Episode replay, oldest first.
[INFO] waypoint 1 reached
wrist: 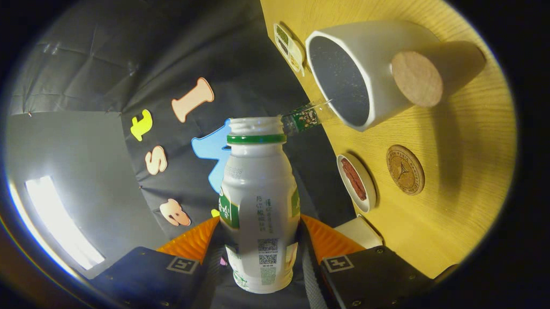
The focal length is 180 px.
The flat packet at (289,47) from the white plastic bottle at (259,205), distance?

Approximately 455 mm.

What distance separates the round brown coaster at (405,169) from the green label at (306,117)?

Approximately 264 mm.

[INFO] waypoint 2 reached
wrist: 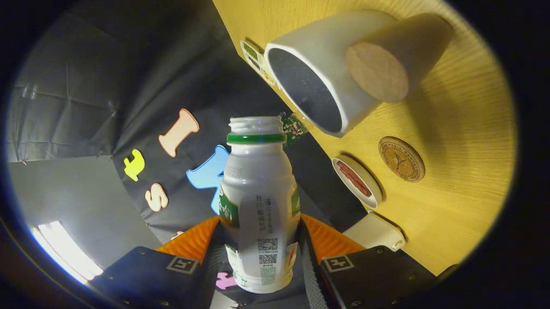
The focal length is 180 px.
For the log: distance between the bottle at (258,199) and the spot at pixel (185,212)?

Approximately 951 mm.

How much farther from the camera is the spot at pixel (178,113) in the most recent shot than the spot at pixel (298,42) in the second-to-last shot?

484 mm.

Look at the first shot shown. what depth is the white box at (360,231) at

Approximately 410 mm.

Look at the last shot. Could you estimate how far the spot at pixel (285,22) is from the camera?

Approximately 178 mm.

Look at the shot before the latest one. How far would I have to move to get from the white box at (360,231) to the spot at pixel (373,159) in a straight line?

Approximately 277 mm.

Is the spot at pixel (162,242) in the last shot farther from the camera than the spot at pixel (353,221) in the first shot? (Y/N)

Y.

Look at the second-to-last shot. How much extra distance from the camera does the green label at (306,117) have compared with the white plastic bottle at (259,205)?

Approximately 301 mm.

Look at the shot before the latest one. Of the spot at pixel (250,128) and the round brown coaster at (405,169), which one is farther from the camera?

The round brown coaster at (405,169).

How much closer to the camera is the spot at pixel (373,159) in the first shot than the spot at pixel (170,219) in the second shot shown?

567 mm.

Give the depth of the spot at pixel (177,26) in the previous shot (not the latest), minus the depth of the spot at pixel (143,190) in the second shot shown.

-335 mm.

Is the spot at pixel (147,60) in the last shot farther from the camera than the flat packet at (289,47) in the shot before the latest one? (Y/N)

Y.

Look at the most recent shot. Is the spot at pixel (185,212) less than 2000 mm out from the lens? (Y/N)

Y.

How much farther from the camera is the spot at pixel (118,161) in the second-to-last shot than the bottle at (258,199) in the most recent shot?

876 mm.

